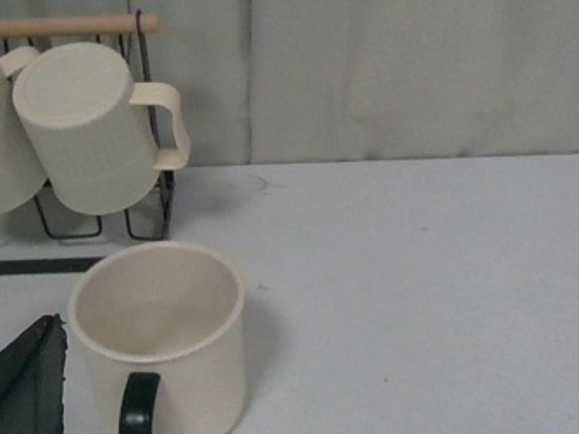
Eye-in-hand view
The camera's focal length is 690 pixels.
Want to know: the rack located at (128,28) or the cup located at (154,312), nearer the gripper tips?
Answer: The cup is nearest.
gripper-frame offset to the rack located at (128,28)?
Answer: It's 103 mm to the left, 90 mm down and 393 mm forward in the gripper's frame.
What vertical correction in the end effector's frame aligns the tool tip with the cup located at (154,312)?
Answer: The up/down offset of the cup located at (154,312) from the tool axis, in gripper coordinates, is 225 mm down.
